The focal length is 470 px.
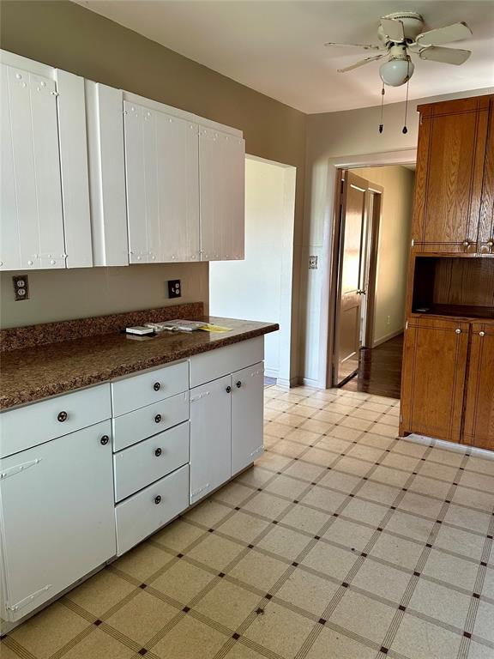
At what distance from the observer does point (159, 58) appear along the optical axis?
2750 mm

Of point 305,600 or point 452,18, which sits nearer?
point 305,600

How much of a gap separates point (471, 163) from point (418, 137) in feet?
1.26

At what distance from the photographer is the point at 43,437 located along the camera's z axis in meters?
1.64

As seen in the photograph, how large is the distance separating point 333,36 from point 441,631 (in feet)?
9.62

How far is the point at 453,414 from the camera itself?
10.7 feet

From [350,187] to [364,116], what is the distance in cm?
66

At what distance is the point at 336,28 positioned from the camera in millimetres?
2549

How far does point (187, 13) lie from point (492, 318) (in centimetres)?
257

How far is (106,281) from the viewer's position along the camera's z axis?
2.55 meters

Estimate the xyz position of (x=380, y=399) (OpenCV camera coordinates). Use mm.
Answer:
(1233, 646, 4324)

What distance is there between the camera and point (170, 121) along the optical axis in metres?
2.41

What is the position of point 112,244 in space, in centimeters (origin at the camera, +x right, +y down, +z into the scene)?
(-63, -40, 220)

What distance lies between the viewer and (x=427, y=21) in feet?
8.16

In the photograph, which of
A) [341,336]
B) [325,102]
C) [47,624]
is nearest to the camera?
[47,624]

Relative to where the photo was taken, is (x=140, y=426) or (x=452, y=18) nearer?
(x=140, y=426)

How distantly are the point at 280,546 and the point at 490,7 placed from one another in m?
2.81

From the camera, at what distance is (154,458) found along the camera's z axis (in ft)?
7.03

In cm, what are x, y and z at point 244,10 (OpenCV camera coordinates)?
(-1, -160, 234)

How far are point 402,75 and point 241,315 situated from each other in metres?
2.93

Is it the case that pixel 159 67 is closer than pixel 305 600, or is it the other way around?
pixel 305 600

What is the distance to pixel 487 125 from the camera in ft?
9.55

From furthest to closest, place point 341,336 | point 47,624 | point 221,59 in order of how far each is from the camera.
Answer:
1. point 341,336
2. point 221,59
3. point 47,624
